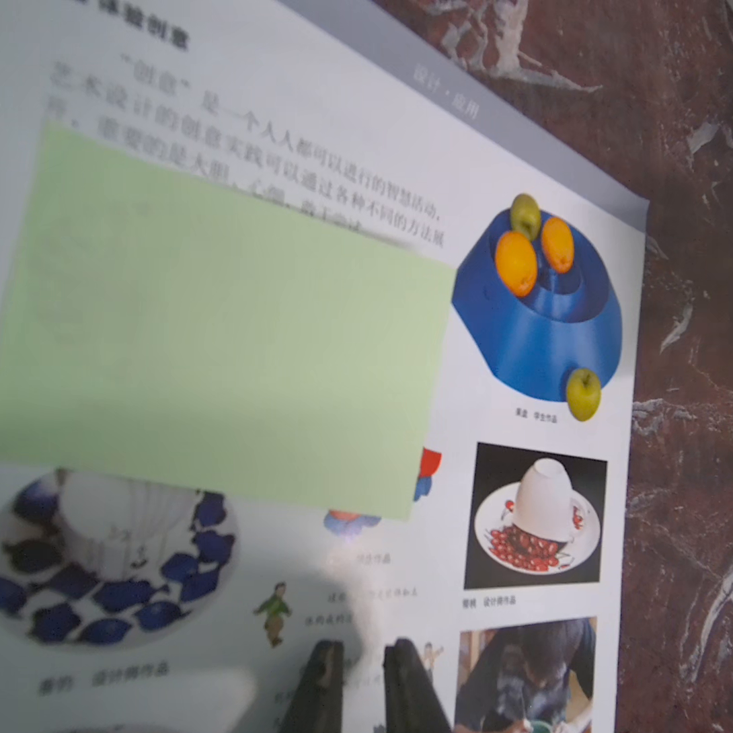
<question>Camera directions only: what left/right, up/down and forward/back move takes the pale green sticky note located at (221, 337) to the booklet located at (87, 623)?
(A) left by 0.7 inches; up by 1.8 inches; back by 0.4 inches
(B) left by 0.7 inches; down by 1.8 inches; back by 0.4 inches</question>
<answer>(B) left by 0.7 inches; down by 1.8 inches; back by 0.4 inches</answer>
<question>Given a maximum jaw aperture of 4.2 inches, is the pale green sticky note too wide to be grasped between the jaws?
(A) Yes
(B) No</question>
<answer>(B) No</answer>
